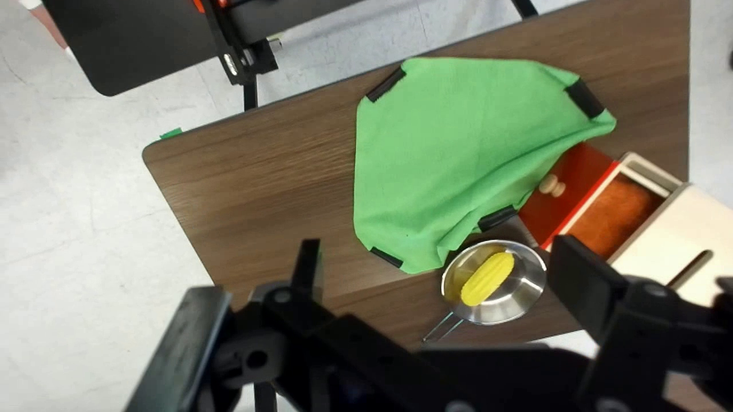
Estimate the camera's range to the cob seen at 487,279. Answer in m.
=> 0.562 m.
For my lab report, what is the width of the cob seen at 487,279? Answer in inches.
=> 1.4 in.
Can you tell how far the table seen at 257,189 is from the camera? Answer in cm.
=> 52.8 cm.
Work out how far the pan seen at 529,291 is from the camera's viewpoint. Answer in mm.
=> 586 mm.
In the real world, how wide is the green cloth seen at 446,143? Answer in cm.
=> 29.5 cm.
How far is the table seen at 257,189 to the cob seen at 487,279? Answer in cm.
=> 32.3 cm.
